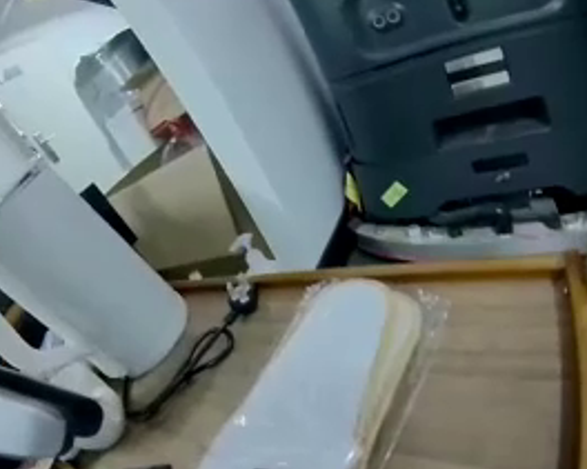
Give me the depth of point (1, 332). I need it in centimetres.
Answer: roughly 23.6 cm
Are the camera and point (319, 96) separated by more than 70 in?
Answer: no
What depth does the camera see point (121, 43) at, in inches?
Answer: roughly 58.7 in
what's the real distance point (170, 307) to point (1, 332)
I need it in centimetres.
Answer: roughly 19.7 cm
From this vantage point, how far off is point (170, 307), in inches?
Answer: roughly 15.3 in
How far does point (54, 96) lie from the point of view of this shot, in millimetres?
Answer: roughly 2609 mm
